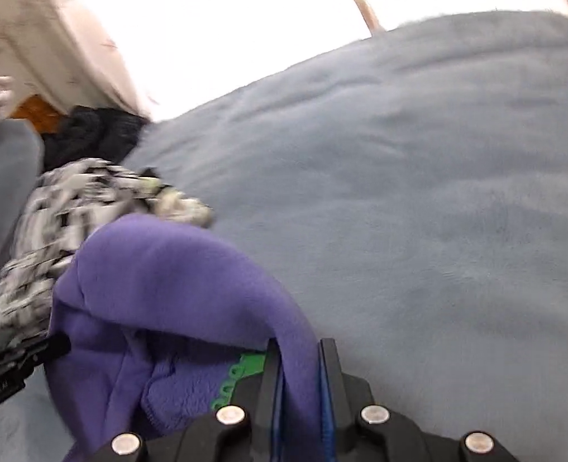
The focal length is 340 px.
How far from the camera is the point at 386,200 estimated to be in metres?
0.350

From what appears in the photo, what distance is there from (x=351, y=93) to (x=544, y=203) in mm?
414

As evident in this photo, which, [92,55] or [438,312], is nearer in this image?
[438,312]

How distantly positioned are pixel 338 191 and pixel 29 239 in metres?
0.465

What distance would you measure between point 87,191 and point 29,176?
54.5 cm

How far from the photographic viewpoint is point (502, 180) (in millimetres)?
289

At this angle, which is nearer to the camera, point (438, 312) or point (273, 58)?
point (438, 312)

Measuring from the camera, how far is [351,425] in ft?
0.231

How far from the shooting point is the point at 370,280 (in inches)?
11.38

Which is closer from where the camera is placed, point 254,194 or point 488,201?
point 488,201

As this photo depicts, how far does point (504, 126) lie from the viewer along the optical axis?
33.7 centimetres

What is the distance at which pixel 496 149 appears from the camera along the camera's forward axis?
320 mm

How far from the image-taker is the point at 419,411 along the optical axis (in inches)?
7.39

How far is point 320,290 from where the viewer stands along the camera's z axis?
12.05 inches

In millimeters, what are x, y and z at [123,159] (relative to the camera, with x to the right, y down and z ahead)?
(-569, -261, 1101)

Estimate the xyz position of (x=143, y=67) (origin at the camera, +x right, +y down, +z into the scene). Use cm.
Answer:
(-54.4, -63.9, 114.1)

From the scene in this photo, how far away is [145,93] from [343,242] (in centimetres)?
121.5
